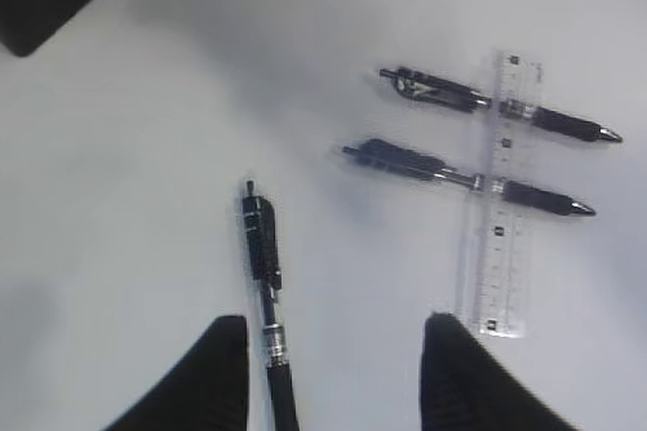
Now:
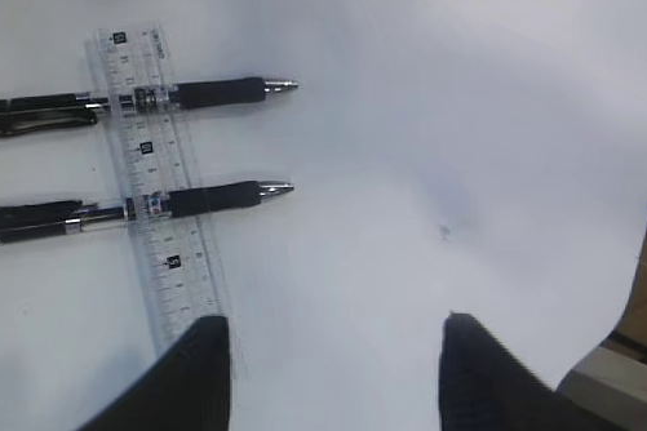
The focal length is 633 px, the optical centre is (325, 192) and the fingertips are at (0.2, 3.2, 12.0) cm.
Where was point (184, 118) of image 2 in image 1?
[537, 133]
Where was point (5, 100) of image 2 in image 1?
[424, 74]
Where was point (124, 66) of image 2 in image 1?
[511, 81]
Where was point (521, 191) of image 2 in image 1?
out of view
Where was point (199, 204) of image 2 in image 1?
[526, 198]
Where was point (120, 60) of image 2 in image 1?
[510, 75]
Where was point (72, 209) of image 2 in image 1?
[440, 167]
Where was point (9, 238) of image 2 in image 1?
[393, 170]
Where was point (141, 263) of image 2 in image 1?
[476, 223]
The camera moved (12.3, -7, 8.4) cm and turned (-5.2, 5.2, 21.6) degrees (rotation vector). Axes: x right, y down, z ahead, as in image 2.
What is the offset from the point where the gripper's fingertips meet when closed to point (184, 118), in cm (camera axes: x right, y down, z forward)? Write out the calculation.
In image 1: (537, 133)
Lens distortion: small
Without the rotation = (537, 133) rotated by (5.2, -5.2, -21.6) degrees = (433, 14)
Disparity in x = 433 - 184 = 249 px
Pixels from centre = 433 - 325 = 108 px
Depth = (focal length * move right - pixels from centre * move ahead) / disparity = (633 * 12.3 - 108 * 8.4) / 249 = (7785.9 - 907.2) / 249 = 6878.7 / 249 = 27.6 cm
Right of the camera = (x - centre x) * depth / focal length = (184 - 325) * 27.6 / 633 = -6.1 cm
Down from the camera = (y - centre y) * depth / focal length = (118 - 192) * 27.6 / 633 = -3.2 cm
Offset = (right, down, depth) - fingertips = (-6.1, -3.2, 27.6) - (0.2, 3.2, 12.0) = (-6.3, -6.4, 15.6) cm
If I closed now, would that point be between the fingertips? no
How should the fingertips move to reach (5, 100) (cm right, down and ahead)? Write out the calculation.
In image 1: (424, 74)
Lens distortion: small
Without the rotation = (424, 74) rotated by (5.2, -5.2, -21.6) degrees = (307, -2)
Disparity in x = 307 - 5 = 302 px
Pixels from centre = 307 - 325 = -18 px
Depth = (focal length * move right - pixels from centre * move ahead) / disparity = (633 * 12.3 - (-18) * 8.4) / 302 = (7785.9 - (-151.2)) / 302 = 7937.1 / 302 = 26.3 cm
Right of the camera ≈ -13.1 cm
Down from the camera ≈ -3.8 cm
Offset = (right, down, depth) - fingertips = (-13.1, -3.8, 26.3) - (0.2, 3.2, 12.0) = (-13.3, -7.0, 14.3) cm
If I closed now, would that point be between the fingertips? no
